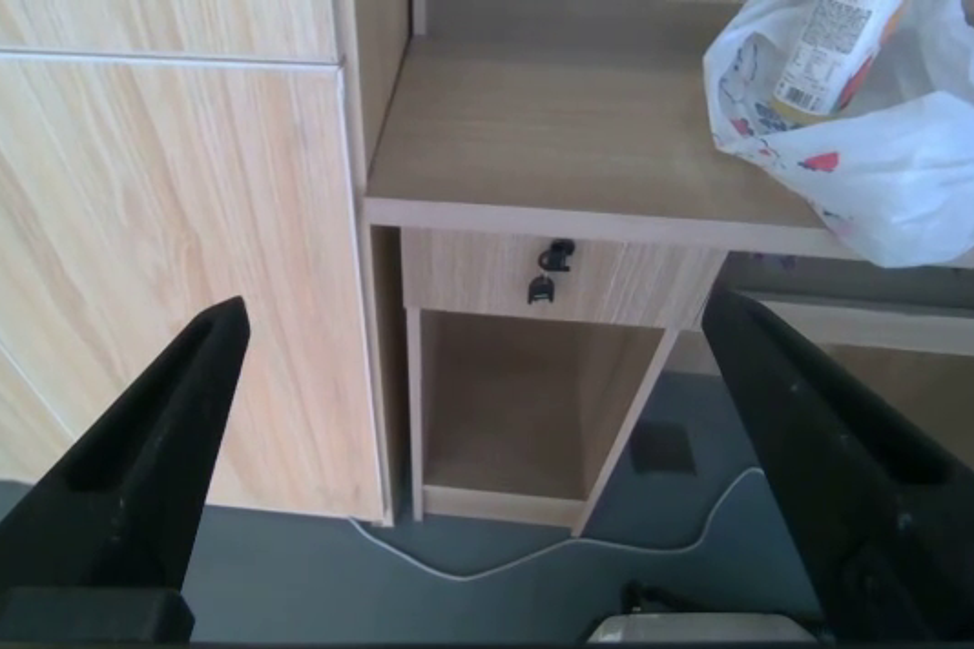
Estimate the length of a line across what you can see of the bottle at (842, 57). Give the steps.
Actual size ~ 6.8 cm
Edge pixels: (800, 36), (868, 70)
Size in the image = sqrt((868 - 800)**2 + (70 - 36)**2) = 76 px
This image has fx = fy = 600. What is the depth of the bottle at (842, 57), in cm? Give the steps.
Distance from the camera = focal length * actual size / size in the image = 600 * 6.8 / 76 = 53.7 cm
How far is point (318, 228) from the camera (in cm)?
54.1
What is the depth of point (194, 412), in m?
0.10
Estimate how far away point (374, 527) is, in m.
1.04
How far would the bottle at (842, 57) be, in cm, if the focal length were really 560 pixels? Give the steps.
Distance from the camera = focal length * actual size / size in the image = 560 * 6.8 / 76 = 50.1 cm
